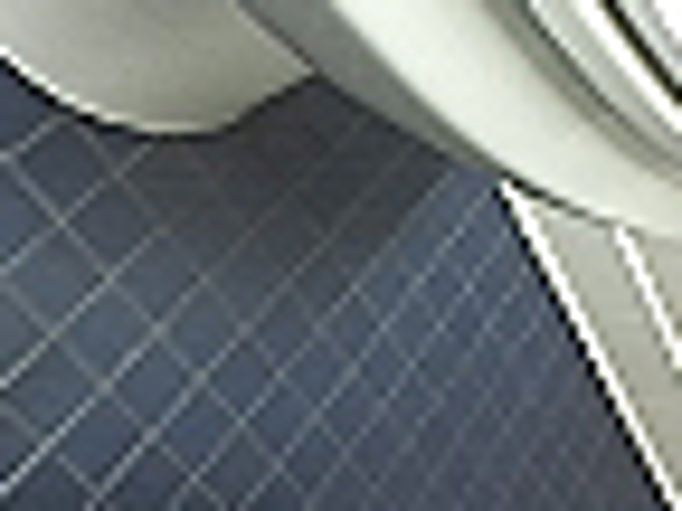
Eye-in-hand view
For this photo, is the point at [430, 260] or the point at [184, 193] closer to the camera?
point at [184, 193]
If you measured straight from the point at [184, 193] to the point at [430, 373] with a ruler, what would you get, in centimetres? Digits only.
30.0
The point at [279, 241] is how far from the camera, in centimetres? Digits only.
68.6
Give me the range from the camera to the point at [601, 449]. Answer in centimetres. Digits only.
98.0
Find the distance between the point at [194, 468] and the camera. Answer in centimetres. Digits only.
63.6
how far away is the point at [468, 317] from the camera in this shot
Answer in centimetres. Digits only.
83.1
